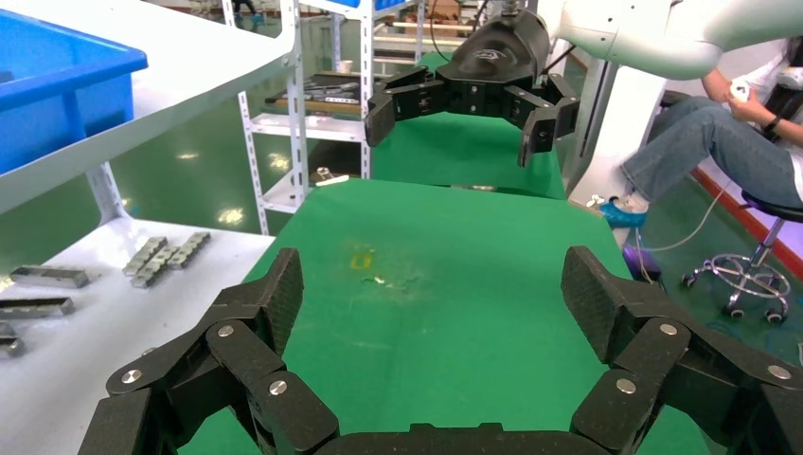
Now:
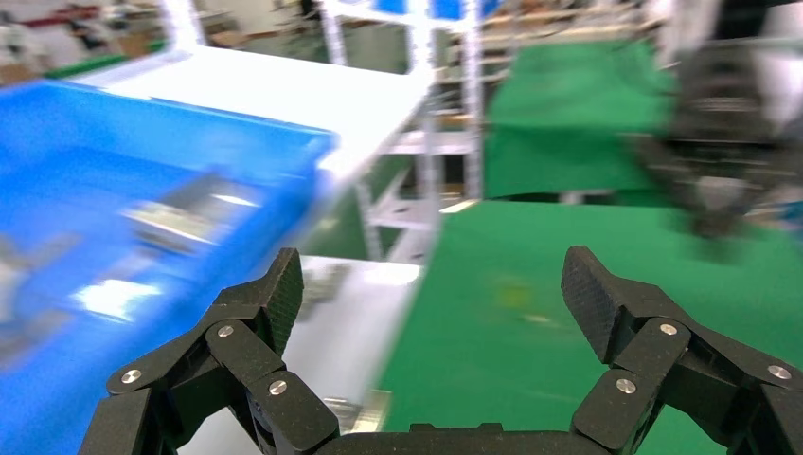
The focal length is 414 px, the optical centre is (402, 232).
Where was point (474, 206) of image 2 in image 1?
[345, 181]
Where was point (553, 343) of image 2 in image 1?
[387, 301]
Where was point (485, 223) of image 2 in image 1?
[351, 196]
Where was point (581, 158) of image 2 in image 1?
[463, 155]
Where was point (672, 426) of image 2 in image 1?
[474, 369]
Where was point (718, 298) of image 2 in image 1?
[539, 267]
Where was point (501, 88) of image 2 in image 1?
hidden
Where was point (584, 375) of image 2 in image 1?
[408, 328]
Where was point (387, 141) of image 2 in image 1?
[228, 88]
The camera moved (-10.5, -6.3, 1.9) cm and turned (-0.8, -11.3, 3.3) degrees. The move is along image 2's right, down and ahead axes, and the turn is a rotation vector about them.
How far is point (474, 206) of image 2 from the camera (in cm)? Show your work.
In image 1: (345, 181)
Lens distortion: small
Corrected for the turn = (345, 181) rotated by (0.8, 11.3, -3.3) degrees = (424, 177)
Parallax in x = 424 − 474 = -50 px
Pixels from centre = 424 − 402 = 22 px
Depth = (focal length × move right − pixels from centre × move ahead) ÷ parallax = (414 × (-10.5) − 22 × 1.9) ÷ (-50) = (-4347 − 41.8) ÷ (-50) = -4388.8 ÷ (-50) = 87.8 cm
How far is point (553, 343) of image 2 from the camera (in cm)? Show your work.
In image 1: (387, 301)
Lens distortion: small
Corrected for the turn = (387, 301) rotated by (0.8, 11.3, -3.3) degrees = (473, 294)
Parallax in x = 473 − 553 = -80 px
Pixels from centre = 473 − 402 = 71 px
Depth = (focal length × move right − pixels from centre × move ahead) ÷ parallax = (414 × (-10.5) − 71 × 1.9) ÷ (-80) = (-4347 − 134.9) ÷ (-80) = -4481.9 ÷ (-80) = 56.0 cm
